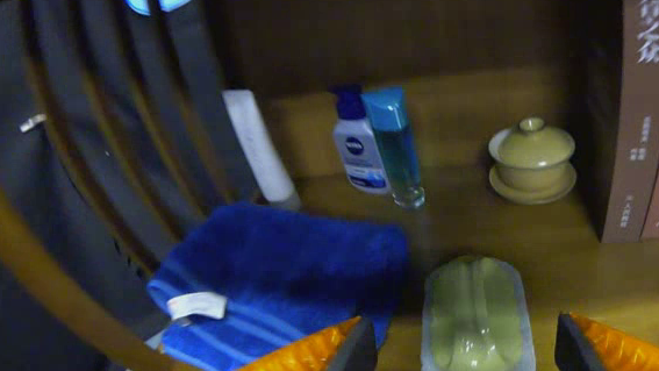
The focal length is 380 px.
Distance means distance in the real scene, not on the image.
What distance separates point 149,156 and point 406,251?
24.7 cm

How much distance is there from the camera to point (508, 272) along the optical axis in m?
0.22

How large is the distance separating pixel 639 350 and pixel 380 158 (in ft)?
1.06

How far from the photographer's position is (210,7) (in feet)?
1.28

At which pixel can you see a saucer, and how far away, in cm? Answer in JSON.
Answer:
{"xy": [532, 198], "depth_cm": 32.2}

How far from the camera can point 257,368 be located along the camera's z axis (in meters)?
0.11

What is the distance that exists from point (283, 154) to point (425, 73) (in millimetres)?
218

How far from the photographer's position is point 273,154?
413 millimetres

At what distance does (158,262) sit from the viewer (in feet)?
1.02

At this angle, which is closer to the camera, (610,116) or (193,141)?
(610,116)

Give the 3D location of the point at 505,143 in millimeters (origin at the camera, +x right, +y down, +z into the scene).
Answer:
(165, -46, 332)

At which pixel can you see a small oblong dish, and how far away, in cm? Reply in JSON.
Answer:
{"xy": [478, 329], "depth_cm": 18.8}

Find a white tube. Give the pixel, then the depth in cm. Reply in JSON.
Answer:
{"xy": [262, 147], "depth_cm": 40.3}

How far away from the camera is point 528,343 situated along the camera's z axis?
18.4 cm

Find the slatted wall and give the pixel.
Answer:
(109, 101)

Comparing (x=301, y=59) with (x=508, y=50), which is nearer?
(x=508, y=50)

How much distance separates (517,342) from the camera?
0.18 metres

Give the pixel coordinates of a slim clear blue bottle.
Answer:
[395, 147]

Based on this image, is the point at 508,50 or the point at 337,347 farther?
the point at 508,50

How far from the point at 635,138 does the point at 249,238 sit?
307 millimetres

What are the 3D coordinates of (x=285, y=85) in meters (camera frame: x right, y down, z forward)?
(-0.058, -0.131, 0.437)

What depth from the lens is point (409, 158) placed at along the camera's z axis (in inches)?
14.07

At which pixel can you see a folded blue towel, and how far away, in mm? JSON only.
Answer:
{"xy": [272, 277], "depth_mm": 272}
